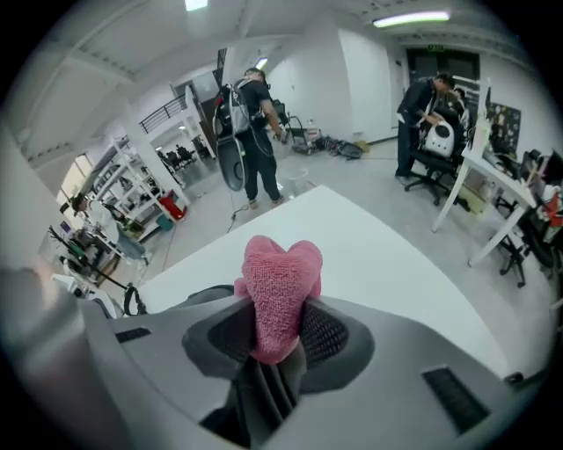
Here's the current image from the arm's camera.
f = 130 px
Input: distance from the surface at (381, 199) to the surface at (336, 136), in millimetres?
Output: 1953 millimetres.
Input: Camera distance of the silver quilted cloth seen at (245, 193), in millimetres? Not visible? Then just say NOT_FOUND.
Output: NOT_FOUND
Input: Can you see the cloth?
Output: Yep.
